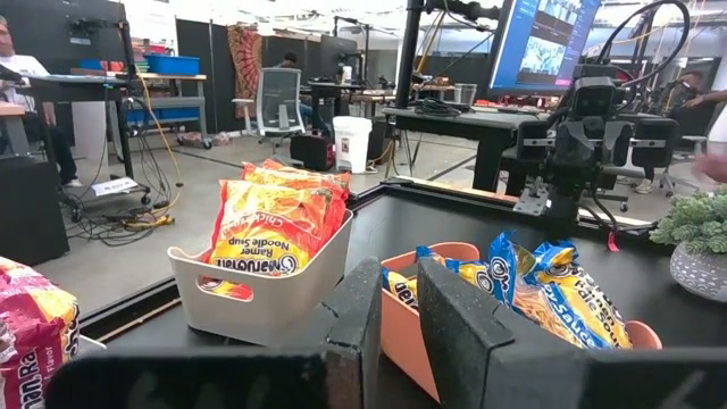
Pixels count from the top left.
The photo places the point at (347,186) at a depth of 44 cm.
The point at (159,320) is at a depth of 38 cm.
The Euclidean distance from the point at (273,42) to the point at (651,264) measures 535 cm.
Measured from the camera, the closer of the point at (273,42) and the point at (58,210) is the point at (58,210).
